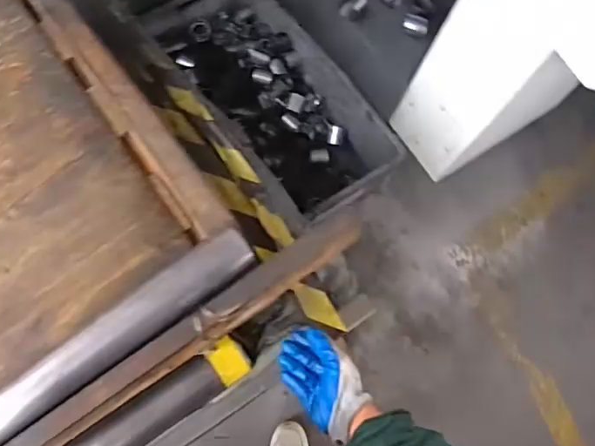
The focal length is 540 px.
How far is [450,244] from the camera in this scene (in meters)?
1.580

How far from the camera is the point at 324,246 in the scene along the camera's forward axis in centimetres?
78.1

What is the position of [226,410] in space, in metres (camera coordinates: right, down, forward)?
(-0.106, 0.289, 0.784)

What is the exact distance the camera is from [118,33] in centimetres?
97.6

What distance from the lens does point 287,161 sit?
152.9 centimetres

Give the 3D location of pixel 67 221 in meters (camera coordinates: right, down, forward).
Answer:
(-0.333, -0.010, 0.733)

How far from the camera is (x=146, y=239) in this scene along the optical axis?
0.757m

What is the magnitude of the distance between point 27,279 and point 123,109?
298 mm

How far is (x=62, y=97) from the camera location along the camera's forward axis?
78.3cm

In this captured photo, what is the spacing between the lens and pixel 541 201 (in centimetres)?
166.4

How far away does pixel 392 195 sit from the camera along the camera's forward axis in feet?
5.353

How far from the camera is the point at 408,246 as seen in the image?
1.548 metres

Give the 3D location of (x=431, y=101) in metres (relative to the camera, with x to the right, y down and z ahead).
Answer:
(0.319, -0.290, 1.216)
